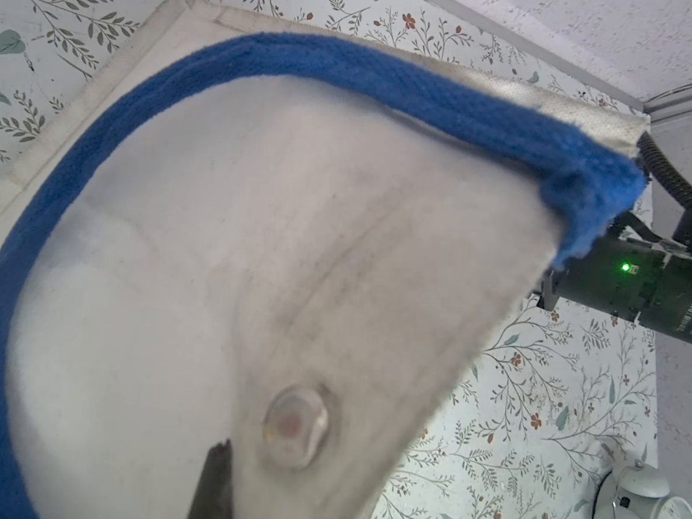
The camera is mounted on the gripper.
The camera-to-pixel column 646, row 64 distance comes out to 711 mm.
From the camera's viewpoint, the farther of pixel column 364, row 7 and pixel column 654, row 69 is pixel column 654, row 69.
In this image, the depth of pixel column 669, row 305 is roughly 355 mm.
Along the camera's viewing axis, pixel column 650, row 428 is 691 mm out.
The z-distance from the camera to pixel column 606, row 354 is 644 mm.
